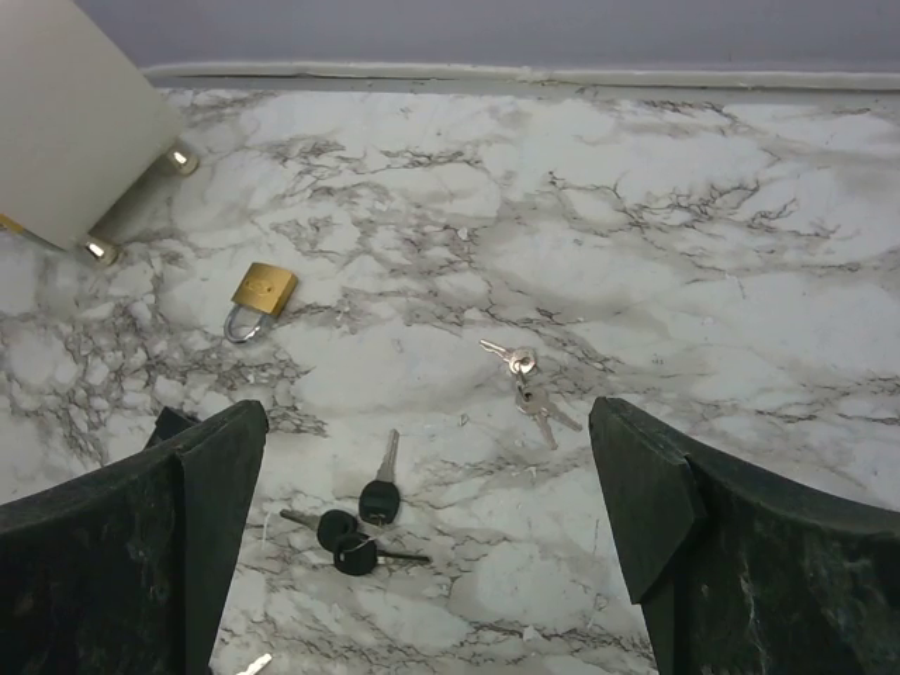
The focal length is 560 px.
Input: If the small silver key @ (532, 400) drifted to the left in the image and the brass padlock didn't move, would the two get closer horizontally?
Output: Yes.
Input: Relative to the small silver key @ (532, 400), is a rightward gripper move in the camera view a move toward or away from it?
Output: Toward.
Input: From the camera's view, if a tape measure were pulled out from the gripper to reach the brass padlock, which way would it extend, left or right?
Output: Left.
